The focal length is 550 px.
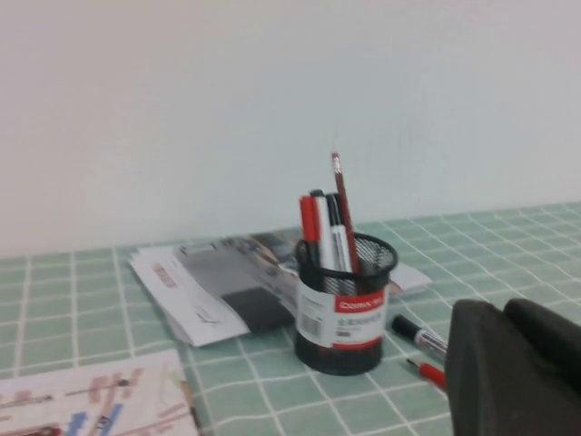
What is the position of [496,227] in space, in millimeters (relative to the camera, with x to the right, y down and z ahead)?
(336, 3, 881)

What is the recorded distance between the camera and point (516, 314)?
0.105m

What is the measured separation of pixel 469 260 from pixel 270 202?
0.940 ft

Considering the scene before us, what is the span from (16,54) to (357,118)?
0.441 metres

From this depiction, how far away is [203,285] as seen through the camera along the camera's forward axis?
635 millimetres

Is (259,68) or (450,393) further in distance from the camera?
(259,68)

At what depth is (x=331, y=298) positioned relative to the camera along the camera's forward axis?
47.3cm

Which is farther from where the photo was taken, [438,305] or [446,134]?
[446,134]

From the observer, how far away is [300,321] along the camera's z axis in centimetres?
50.6

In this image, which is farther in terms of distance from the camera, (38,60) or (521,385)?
(38,60)

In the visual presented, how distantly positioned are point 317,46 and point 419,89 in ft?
0.584

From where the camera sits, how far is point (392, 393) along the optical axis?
47.0cm

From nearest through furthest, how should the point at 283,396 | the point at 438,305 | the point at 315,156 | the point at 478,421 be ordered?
the point at 478,421 → the point at 283,396 → the point at 438,305 → the point at 315,156

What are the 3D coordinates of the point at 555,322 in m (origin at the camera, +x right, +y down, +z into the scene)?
(0.048, 0.017, 0.100)

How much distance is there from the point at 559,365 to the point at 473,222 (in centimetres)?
85.8

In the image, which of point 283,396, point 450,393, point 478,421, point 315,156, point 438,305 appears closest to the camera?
point 478,421

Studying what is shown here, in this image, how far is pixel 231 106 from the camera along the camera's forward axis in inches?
28.50

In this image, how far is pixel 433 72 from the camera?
810mm

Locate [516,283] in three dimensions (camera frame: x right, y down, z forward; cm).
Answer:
(28.7, 7.3, 68.7)

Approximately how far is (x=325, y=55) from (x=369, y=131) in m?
0.131

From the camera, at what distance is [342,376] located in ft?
1.611

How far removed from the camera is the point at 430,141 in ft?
2.789

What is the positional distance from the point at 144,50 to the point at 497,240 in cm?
56.2
